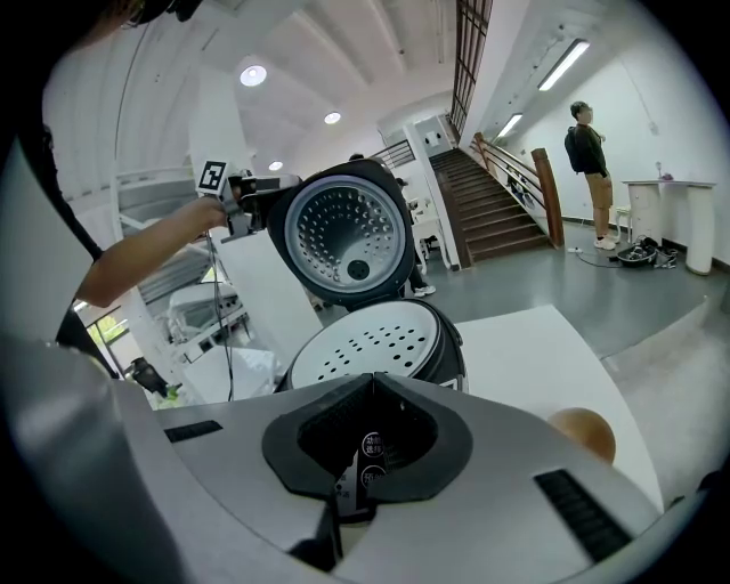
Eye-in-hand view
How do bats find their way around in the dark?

Most bats use echolocation, making high-pitched calls and listening for the echoes.

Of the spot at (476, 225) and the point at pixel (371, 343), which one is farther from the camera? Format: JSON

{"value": "spot at (476, 225)"}

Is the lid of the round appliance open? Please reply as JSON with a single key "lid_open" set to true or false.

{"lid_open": true}

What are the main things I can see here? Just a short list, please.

Open cooker, gripper, white table, stairs, people, ceiling lights

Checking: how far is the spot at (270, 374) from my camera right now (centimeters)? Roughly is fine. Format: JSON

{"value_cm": 87}

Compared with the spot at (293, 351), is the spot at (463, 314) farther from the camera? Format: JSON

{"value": true}

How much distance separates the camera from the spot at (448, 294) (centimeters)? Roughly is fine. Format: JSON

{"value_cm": 178}

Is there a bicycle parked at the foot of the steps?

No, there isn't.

